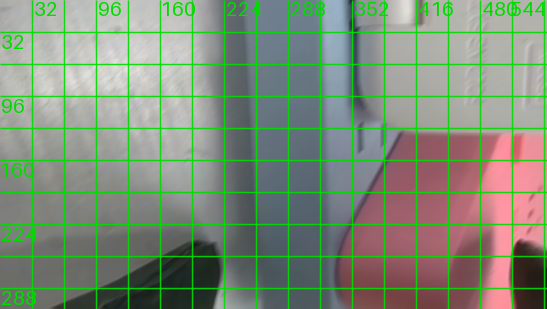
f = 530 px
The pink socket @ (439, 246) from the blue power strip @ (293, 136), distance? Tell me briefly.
Estimated: 4.2 cm.
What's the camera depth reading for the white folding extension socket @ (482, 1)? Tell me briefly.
I'd estimate 10.7 cm.
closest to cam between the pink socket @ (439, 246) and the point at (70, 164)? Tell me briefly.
That's the pink socket @ (439, 246).
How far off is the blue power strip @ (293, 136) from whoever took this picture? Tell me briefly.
12.9 cm.
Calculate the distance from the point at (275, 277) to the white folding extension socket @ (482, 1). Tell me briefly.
Estimated: 8.1 cm.
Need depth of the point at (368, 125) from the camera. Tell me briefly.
The depth is 13.1 cm.
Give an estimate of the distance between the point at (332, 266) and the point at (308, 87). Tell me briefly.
Roughly 4.2 cm.
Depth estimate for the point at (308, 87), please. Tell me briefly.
12.3 cm.
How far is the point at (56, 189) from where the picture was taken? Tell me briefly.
Roughly 14.6 cm.
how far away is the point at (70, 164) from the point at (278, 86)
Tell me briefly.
They're about 5.7 cm apart.
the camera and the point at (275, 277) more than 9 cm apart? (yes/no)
Yes.
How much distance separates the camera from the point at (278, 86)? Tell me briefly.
Approximately 12.9 cm.
